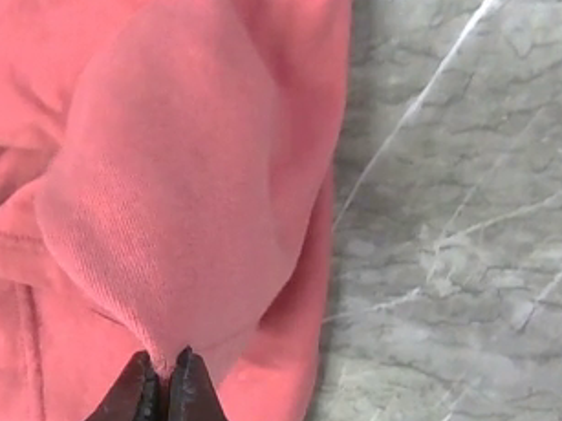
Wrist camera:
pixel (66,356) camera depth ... 11 in.
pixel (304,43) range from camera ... 9 in.
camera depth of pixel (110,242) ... 6 in.
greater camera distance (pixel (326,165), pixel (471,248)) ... Pixel (471,248).
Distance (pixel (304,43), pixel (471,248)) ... 4 in.
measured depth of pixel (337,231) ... 11 in.
